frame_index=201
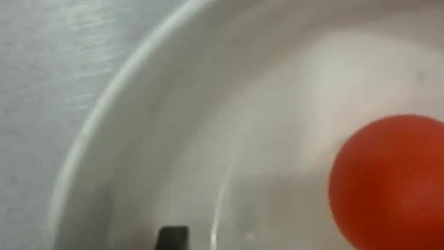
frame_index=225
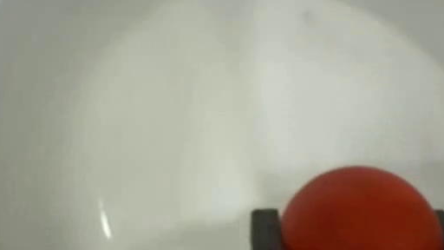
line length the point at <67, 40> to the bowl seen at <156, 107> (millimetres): 43
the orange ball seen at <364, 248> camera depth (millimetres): 144
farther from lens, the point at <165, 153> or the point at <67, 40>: point at <165, 153>
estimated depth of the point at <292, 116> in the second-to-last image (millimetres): 181
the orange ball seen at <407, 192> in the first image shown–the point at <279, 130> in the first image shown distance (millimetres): 41
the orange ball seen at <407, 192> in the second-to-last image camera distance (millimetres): 157
